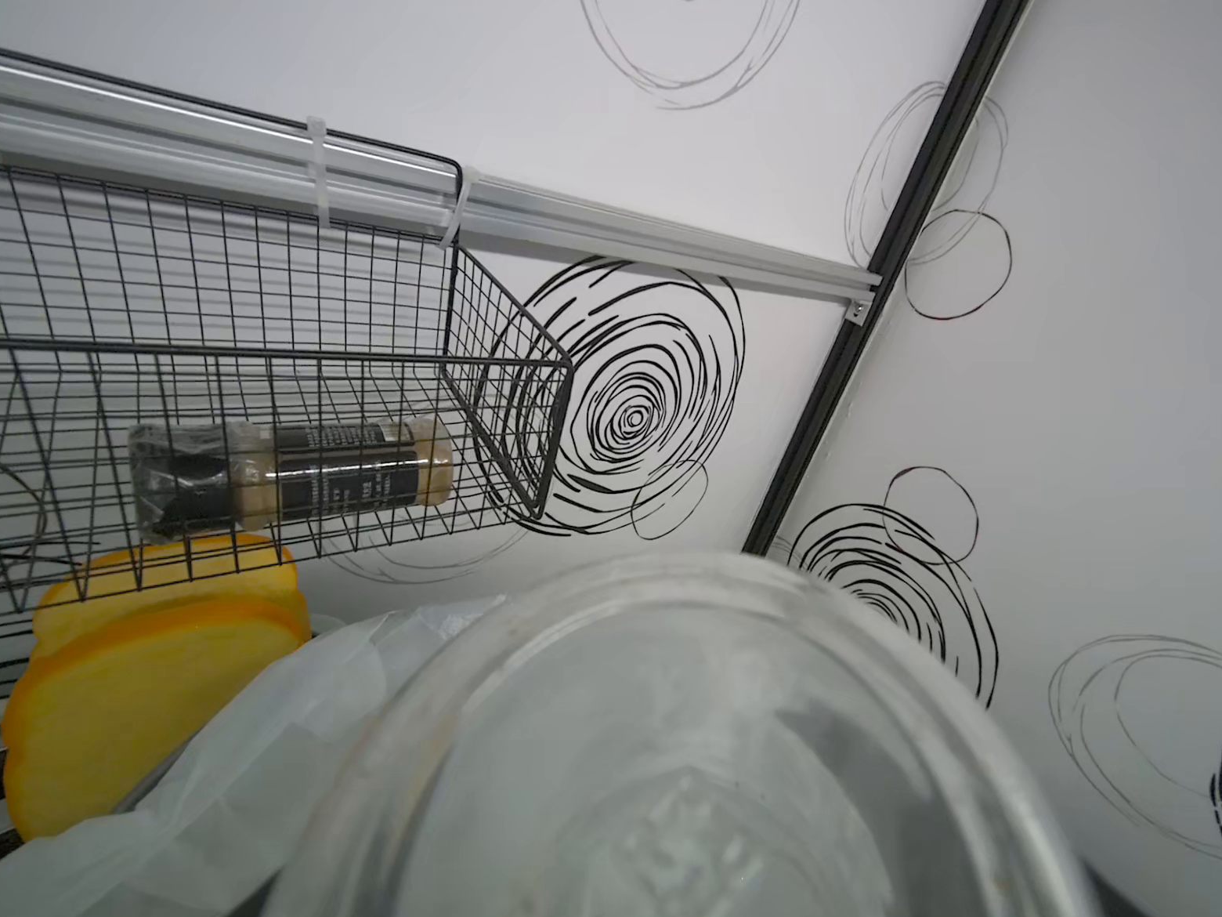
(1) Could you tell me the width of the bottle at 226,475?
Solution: about 0.036 metres
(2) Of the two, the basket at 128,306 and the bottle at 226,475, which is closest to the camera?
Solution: the bottle
